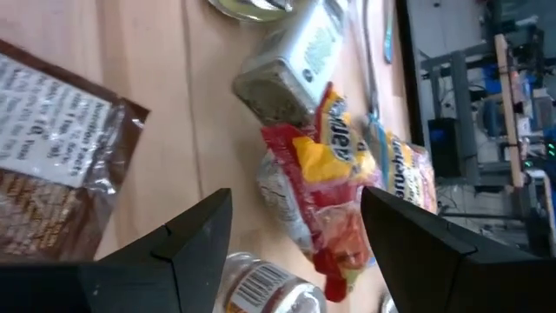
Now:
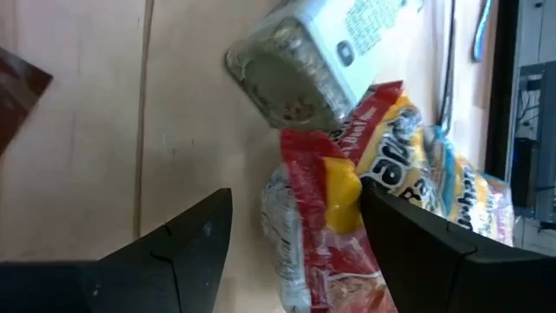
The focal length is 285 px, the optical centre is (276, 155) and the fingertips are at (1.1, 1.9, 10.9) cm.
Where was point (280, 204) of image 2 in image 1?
[272, 174]
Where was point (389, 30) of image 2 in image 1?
[328, 57]
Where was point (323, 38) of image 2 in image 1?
[295, 69]
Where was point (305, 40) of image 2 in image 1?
[286, 72]
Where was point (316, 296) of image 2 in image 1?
[312, 227]
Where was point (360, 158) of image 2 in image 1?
[319, 135]
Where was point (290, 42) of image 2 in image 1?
[278, 74]
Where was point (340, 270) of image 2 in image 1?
[321, 206]
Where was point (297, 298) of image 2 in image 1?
[300, 231]
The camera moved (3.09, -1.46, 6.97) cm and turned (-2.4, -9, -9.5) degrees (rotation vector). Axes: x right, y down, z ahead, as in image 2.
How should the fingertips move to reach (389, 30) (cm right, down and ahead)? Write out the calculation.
Same point in image 1: (328, 57)
Lens distortion: small
Corrected for the turn = (328, 57) rotated by (2.4, 9, 9.5) degrees = (395, 53)
Disparity in y = 53 - 30 = 23 px
Pixels from centre = 53 - 155 = -102 px
Depth = (focal length × move down - pixels from centre × move ahead) / disparity = (285 × (-1.46) - (-102) × 6.97) / 23 = (-416.1 - (-710.94)) / 23 = 294.84 / 23 = 12.8 cm
Right of the camera = (x - centre x) × depth / focal length = (389 - 276) × 12.8 / 285 = 5.1 cm
Down from the camera = (y - centre y) × depth / focal length = (30 - 155) × 12.8 / 285 = -5.6 cm
From the fingertips = (right, down, depth) - fingertips = (5.1, -5.6, 12.8) - (1.1, 1.9, 10.9) = (4.0, -7.5, 1.9) cm
If I closed now, would that point be between the fingertips? no
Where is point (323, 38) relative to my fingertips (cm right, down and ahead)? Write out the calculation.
Same point in image 1: (295, 69)
Lens distortion: small
Corrected for the turn = (295, 69) rotated by (2.4, 9, 9.5) degrees = (357, 62)
Disparity in x = 357 - 323 = 34 px
Pixels from centre = 357 - 276 = 81 px
Depth = (focal length × move right - pixels from centre × move ahead) / disparity = (285 × 3.09 - 81 × 6.97) / 34 = (880.65 - 564.57) / 34 = 316.08 / 34 = 9.3 cm
Right of the camera = (x - centre x) × depth / focal length = (323 - 276) × 9.3 / 285 = 1.5 cm
Down from the camera = (y - centre y) × depth / focal length = (38 - 155) × 9.3 / 285 = -3.8 cm
From the fingertips = (right, down, depth) - fingertips = (1.5, -3.8, 9.3) - (1.1, 1.9, 10.9) = (0.4, -5.7, -1.6) cm
If I closed now, would that point be between the fingertips? no
